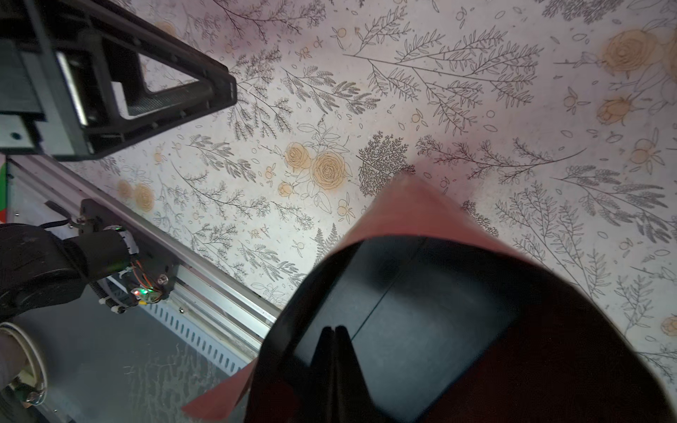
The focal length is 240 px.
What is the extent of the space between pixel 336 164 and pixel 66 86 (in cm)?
19.6

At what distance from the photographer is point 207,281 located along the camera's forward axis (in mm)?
339

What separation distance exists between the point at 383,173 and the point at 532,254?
0.500ft

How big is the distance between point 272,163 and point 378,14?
0.177 meters

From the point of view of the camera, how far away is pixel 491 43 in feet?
0.659

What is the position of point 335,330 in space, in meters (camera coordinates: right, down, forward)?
(0.000, 0.044, 0.089)

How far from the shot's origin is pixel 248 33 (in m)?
0.263

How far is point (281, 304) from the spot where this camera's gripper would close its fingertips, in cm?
23.6

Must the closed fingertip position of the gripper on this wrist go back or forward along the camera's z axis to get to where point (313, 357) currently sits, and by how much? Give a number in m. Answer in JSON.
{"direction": "back", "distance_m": 0.018}

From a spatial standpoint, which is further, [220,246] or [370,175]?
[220,246]

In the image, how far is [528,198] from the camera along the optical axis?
211 mm

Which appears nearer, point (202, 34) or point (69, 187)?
point (202, 34)

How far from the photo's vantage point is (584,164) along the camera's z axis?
0.195 metres

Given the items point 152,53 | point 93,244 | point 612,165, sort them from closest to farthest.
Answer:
point 152,53 < point 612,165 < point 93,244

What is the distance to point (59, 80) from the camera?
9.7 cm

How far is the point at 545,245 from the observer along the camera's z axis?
212 millimetres

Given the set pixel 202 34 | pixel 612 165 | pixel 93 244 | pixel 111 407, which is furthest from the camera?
pixel 111 407

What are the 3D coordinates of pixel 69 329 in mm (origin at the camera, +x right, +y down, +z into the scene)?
(-514, 226, 458)

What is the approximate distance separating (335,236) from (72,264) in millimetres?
327

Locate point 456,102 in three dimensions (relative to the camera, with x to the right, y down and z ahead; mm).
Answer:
(111, -87, 215)

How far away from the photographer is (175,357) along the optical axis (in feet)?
1.246

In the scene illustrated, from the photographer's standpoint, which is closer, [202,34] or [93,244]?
[202,34]

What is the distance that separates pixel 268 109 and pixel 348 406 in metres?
0.270

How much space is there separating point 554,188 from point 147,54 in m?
0.298

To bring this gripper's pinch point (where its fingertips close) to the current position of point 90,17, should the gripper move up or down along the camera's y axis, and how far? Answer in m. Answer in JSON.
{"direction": "up", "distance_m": 0.124}

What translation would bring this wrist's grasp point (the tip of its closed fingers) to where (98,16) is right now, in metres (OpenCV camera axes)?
(-0.098, -0.125, 0.005)

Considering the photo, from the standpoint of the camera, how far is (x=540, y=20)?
18.9 cm
